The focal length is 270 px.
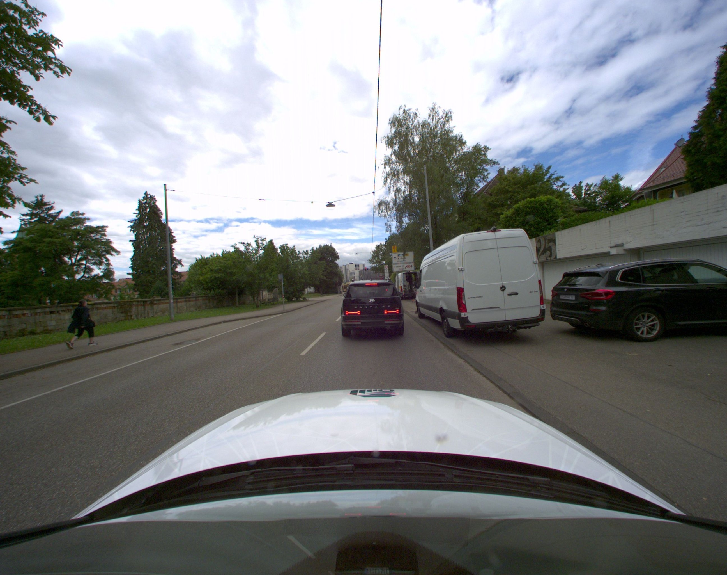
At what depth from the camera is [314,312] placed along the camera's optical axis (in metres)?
17.7

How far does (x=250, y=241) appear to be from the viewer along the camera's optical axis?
77.3 feet

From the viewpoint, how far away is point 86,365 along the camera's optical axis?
7.04 meters

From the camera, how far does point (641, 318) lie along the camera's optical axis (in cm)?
561

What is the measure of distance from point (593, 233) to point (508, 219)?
6.67 metres

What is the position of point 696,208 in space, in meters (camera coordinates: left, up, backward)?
(-9.21, 2.15, -7.65)

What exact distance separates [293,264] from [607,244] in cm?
3182

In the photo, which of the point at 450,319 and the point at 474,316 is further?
the point at 450,319

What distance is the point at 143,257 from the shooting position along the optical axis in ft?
148

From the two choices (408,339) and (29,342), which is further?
(29,342)

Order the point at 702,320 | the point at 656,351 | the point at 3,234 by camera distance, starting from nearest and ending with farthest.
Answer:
1. the point at 656,351
2. the point at 702,320
3. the point at 3,234

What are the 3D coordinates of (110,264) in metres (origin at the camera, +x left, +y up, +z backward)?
(40.26, 3.25, -42.45)

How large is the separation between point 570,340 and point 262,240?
23.3m

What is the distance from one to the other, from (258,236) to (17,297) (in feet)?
165

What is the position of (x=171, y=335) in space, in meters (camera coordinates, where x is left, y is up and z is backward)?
(8.45, -2.10, -11.67)

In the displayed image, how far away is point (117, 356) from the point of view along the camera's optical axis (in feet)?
25.9

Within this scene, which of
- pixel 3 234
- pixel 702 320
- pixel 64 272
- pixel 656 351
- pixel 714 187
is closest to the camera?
pixel 656 351

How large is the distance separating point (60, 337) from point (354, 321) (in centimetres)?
1244

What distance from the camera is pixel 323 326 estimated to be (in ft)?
33.9

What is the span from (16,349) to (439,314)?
45.2ft

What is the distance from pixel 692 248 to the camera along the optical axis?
831 cm

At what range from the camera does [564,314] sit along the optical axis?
6461 millimetres

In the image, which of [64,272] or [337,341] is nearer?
[337,341]
